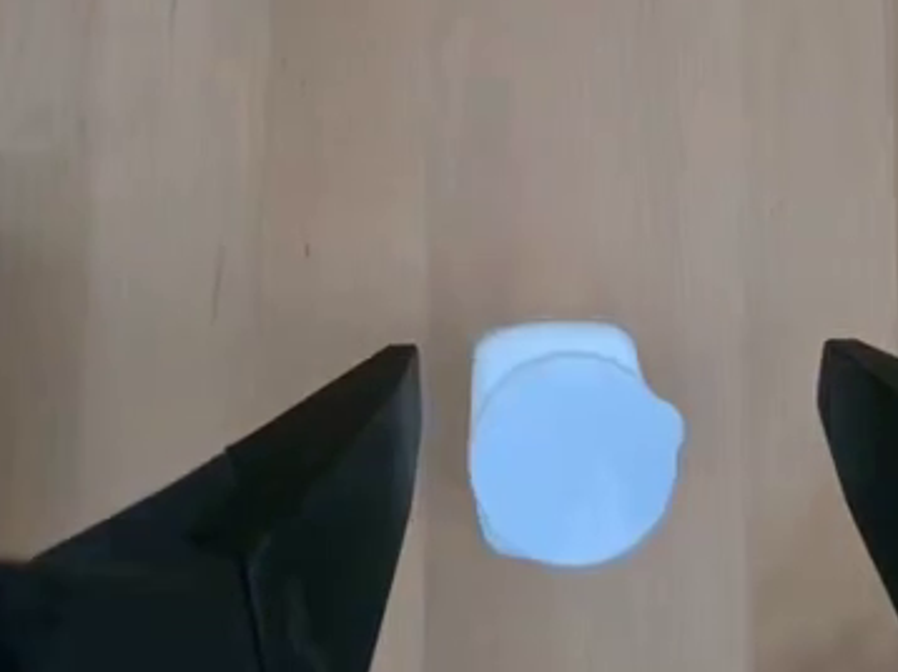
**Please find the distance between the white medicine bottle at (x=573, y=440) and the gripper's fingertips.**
I estimate 1.8 in.

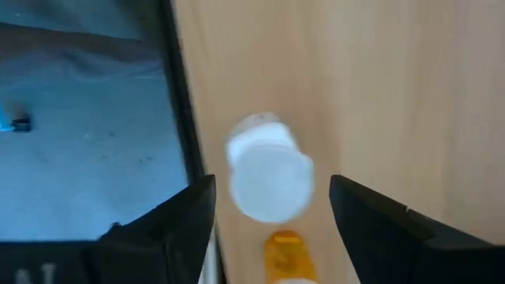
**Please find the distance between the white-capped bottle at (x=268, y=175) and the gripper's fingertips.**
I estimate 0.5 in.

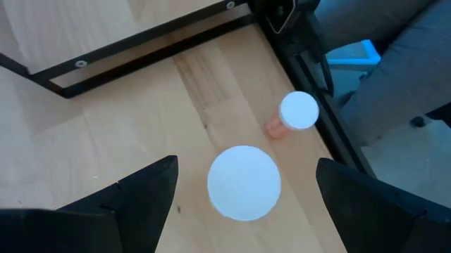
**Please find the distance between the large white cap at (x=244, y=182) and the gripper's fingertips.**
I estimate 1.2 in.

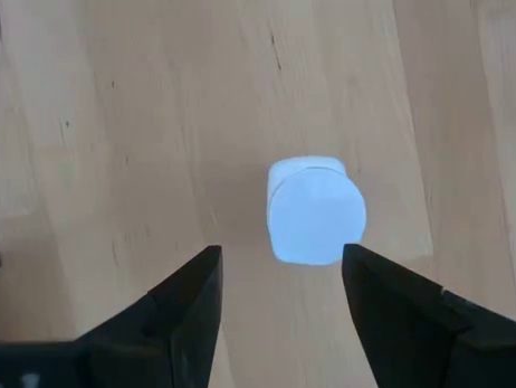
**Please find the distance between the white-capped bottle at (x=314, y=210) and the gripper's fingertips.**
I estimate 1.5 in.

